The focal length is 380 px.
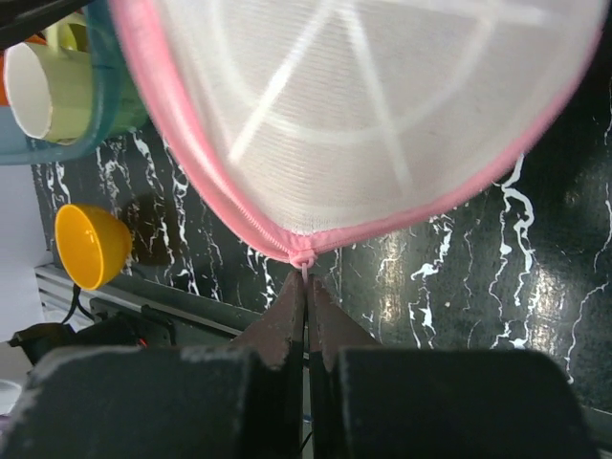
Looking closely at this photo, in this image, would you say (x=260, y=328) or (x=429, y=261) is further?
(x=429, y=261)

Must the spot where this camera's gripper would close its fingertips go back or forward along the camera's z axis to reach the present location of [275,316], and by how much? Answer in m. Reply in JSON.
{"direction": "back", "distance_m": 0.050}

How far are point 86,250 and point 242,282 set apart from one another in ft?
0.824

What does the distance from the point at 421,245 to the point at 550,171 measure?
0.097 meters

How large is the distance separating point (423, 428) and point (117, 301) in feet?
1.998

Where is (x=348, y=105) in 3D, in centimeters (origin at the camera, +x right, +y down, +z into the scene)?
(1.2, -3.9, 11.5)

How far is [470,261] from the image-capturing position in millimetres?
268

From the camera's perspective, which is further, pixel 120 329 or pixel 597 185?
pixel 120 329

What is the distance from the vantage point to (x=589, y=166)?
219 mm

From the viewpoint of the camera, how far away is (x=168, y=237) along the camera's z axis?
456 millimetres

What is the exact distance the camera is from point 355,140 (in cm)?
11.7

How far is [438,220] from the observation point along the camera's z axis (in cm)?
27.5

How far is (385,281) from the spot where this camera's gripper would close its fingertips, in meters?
0.174

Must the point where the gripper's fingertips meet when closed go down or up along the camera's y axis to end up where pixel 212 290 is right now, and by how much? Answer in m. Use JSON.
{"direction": "down", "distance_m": 0.046}

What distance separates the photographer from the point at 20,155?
0.443m

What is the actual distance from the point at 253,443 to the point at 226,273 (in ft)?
1.255

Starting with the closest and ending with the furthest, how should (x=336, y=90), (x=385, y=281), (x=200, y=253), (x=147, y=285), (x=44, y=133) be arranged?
1. (x=336, y=90)
2. (x=385, y=281)
3. (x=44, y=133)
4. (x=200, y=253)
5. (x=147, y=285)

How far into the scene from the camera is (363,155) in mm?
118

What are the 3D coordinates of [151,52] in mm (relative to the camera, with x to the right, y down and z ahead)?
(-52, -60, 123)

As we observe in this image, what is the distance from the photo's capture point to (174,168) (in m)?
0.423

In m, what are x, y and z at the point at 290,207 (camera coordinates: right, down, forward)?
(-0.007, -0.009, 0.137)

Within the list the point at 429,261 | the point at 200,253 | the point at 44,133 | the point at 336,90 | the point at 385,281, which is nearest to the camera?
the point at 336,90

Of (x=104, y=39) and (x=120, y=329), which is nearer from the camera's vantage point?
(x=104, y=39)

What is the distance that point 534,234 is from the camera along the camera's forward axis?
0.243 meters

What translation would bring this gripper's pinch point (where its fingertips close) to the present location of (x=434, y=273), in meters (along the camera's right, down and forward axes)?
(0.097, 0.011, 0.136)

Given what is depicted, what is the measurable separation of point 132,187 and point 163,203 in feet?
0.209
